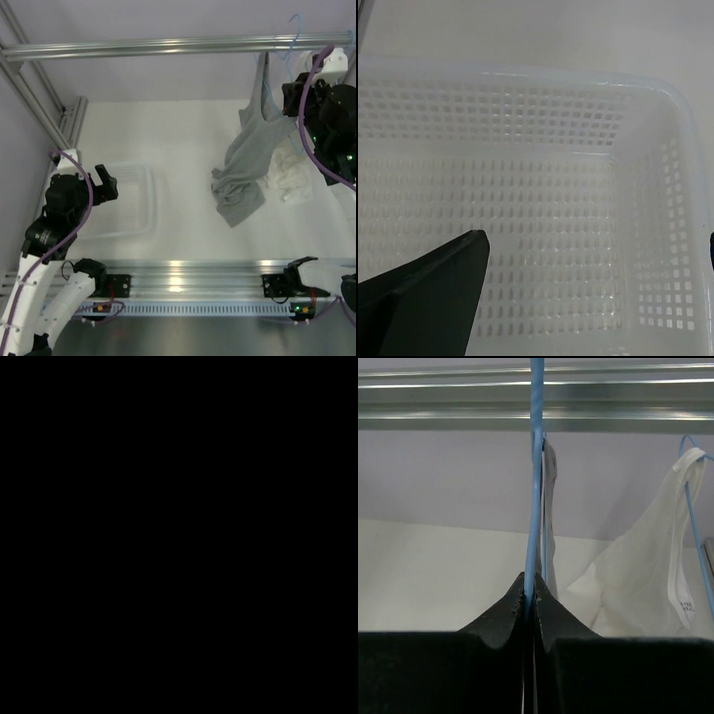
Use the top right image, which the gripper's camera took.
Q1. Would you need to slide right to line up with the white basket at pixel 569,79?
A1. No.

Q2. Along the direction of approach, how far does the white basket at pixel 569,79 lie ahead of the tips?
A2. Along the gripper's pointing direction, the white basket at pixel 569,79 lies ahead of the fingertips by 19.4 cm.

